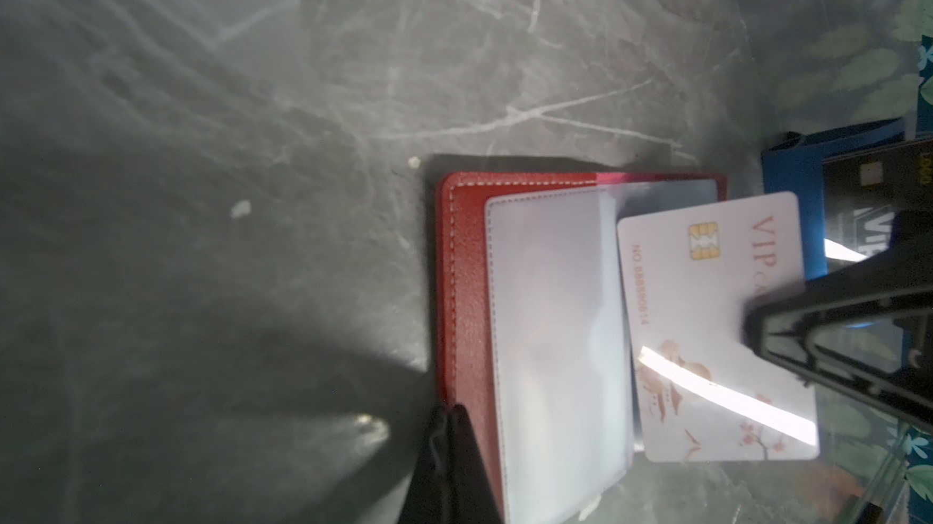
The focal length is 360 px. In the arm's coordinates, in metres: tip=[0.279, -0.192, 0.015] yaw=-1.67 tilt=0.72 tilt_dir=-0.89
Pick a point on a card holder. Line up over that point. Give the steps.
Card holder: pixel (463, 287)
Spot straight below the gripper: (454, 415)
Offset right in the picture ≈ 0.000 m
Offset up in the picture ≈ 0.033 m
Picture right, in the arm's axes = (cos(yaw), sin(yaw)) = (cos(-1.67), sin(-1.67)) = (-0.099, -0.995)
Picture up, in the arm's axes = (-sin(yaw), cos(yaw)) = (0.995, -0.099)
Move = offset right × picture right + offset up × picture up = 0.000 × (-0.099, -0.995) + 0.033 × (0.995, -0.099) = (0.033, -0.003) m
Goal = tip + move = (0.279, -0.192) + (0.033, -0.003) = (0.312, -0.195) m
Length of the move = √(0.033² + (-0.003)²) = 0.033 m
Lined up before moving (within 0.02 m)? 0.033 ≥ 0.02, so no
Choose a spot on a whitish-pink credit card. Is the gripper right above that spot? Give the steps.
Whitish-pink credit card: pixel (696, 321)
Spot straight below the gripper: (454, 415)
Offset right in the picture ≈ 0.086 m
Offset up in the picture ≈ 0.018 m
Picture right, in the arm's axes = (cos(yaw), sin(yaw)) = (cos(-1.67), sin(-1.67)) = (-0.099, -0.995)
Picture up, in the arm's axes = (-sin(yaw), cos(yaw)) = (0.995, -0.099)
Move = offset right × picture right + offset up × picture up = 0.086 × (-0.099, -0.995) + 0.018 × (0.995, -0.099) = (0.009, -0.087) m
Goal = tip + move = (0.279, -0.192) + (0.009, -0.087) = (0.288, -0.279) m
Length of the move = √(0.009² + (-0.087)²) = 0.087 m
Lined up (within 0.02 m)? 0.087 ≥ 0.02, so no
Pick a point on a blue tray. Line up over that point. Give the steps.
Blue tray: pixel (790, 166)
Spot straight below the gripper: (454, 415)
Offset right in the picture ≈ 0.204 m
Offset up in the picture ≈ 0.079 m
Picture right, in the arm's axes = (cos(yaw), sin(yaw)) = (cos(-1.67), sin(-1.67)) = (-0.099, -0.995)
Picture up, in the arm's axes = (-sin(yaw), cos(yaw)) = (0.995, -0.099)
Move = offset right × picture right + offset up × picture up = 0.204 × (-0.099, -0.995) + 0.079 × (0.995, -0.099) = (0.058, -0.211) m
Goal = tip + move = (0.279, -0.192) + (0.058, -0.211) = (0.337, -0.403) m
Length of the move = √(0.058² + (-0.211)²) = 0.219 m
Lined up before moving (within 0.02 m)? 0.219 ≥ 0.02, so no
